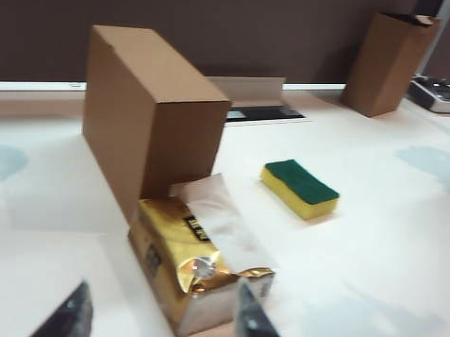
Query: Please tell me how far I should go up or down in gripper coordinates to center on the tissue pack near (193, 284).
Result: 9.0 in down
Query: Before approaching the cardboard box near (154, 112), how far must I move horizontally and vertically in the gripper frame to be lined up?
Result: 1.8 in left, 4.5 in down
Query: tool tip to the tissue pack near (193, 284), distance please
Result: 12.0 in
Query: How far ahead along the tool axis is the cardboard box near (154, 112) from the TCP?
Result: 12.4 in
